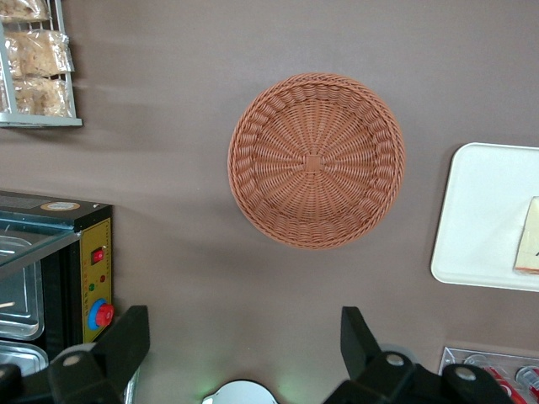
1. Can you estimate how wide the basket actually is, in cm?
~28.9 cm
2. How far off is the tray from whoever took this picture, in cm?
~59.8 cm
